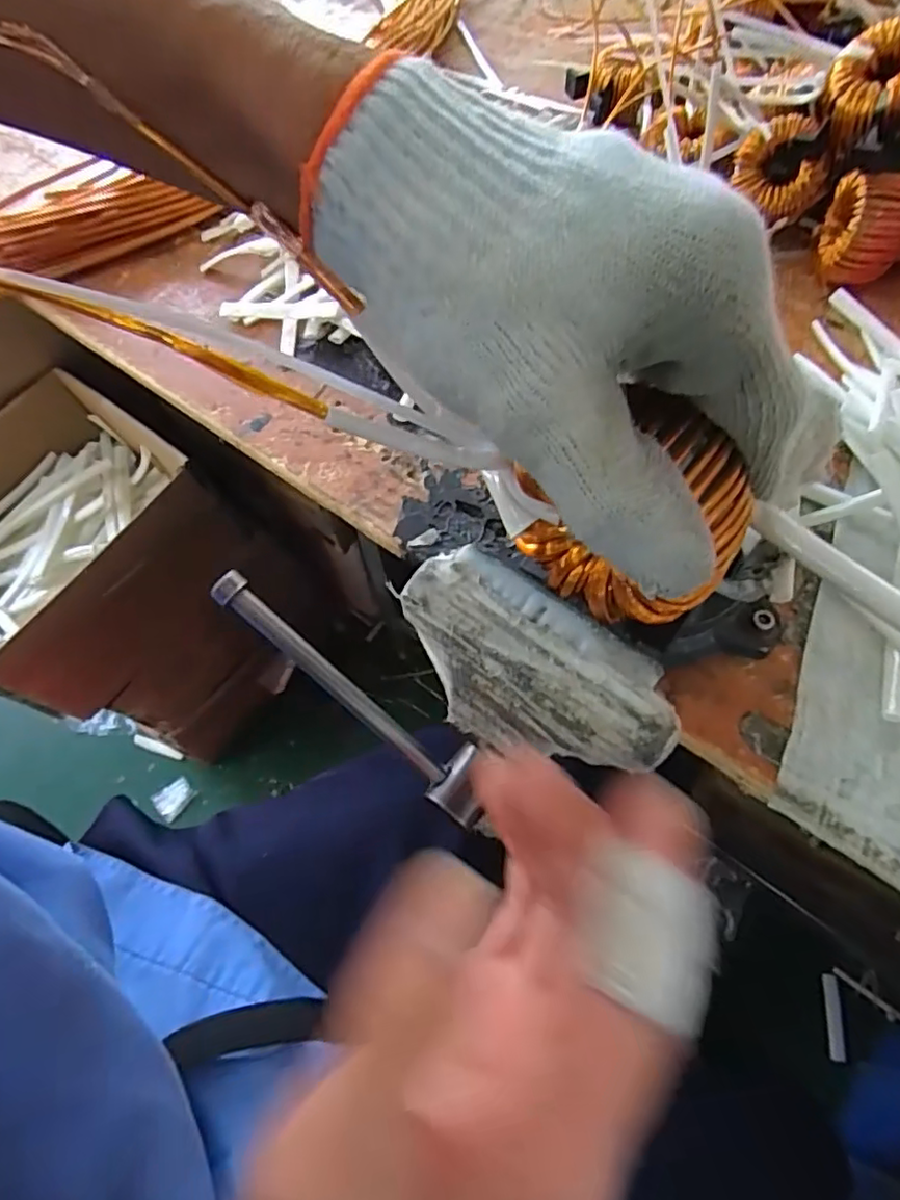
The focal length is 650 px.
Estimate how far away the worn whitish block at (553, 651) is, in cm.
23.2
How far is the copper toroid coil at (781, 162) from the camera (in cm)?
47.4
